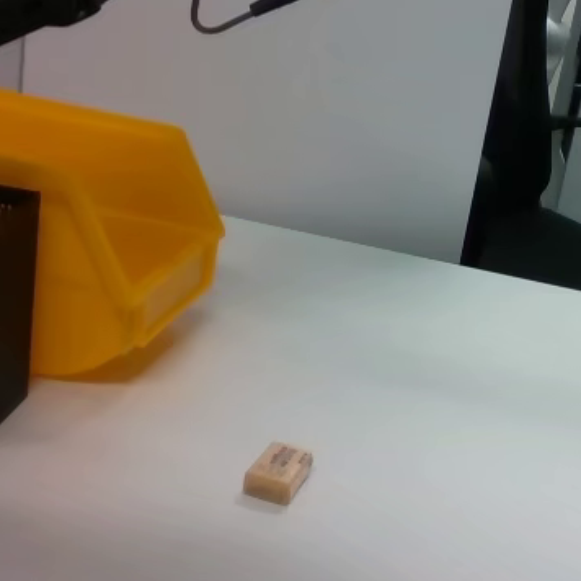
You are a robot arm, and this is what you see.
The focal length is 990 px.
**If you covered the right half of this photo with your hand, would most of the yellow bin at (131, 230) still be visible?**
yes

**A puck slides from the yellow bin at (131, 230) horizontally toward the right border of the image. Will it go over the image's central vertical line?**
yes

